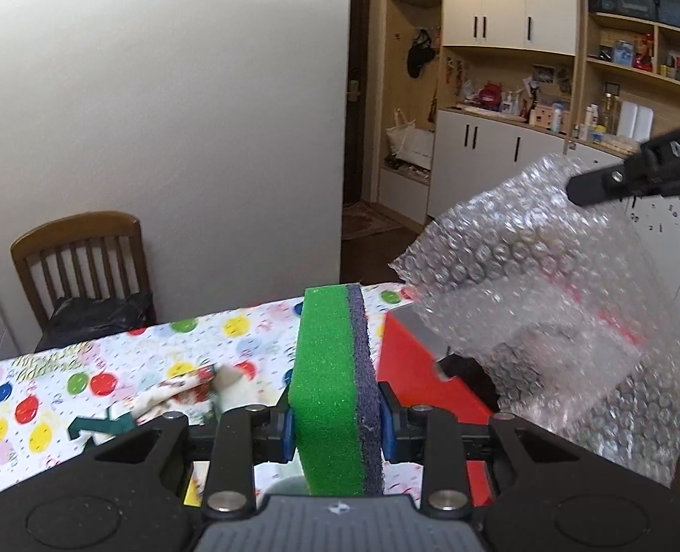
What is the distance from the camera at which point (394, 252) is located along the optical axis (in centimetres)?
255.6

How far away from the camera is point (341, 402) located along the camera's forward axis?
0.370 feet

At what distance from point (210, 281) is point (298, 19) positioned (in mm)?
932

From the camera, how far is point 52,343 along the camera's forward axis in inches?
31.80

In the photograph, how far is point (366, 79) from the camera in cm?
286.4

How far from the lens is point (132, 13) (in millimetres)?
747

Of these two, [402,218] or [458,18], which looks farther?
[402,218]

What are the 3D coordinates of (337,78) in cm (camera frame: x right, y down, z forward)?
(-0.8, -67.3, 115.9)

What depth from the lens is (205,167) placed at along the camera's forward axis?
3.547ft

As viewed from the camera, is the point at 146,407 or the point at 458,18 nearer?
the point at 146,407

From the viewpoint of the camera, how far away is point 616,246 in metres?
0.159

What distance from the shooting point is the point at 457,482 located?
6.2 cm

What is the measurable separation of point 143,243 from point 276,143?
534 mm

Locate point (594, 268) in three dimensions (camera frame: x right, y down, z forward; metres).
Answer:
(0.134, -0.006, 0.165)

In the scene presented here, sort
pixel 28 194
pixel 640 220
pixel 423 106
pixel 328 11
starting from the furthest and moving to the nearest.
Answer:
1. pixel 423 106
2. pixel 640 220
3. pixel 328 11
4. pixel 28 194

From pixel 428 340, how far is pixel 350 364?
34.0cm

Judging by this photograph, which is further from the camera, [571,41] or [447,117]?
[447,117]

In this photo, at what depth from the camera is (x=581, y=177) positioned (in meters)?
0.165

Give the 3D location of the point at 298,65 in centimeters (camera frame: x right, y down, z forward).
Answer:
(-13.1, -68.1, 107.6)

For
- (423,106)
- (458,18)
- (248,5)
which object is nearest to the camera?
(248,5)

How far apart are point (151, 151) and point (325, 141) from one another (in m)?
0.582

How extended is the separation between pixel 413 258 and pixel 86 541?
24.2cm

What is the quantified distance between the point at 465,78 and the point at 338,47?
167.0 cm
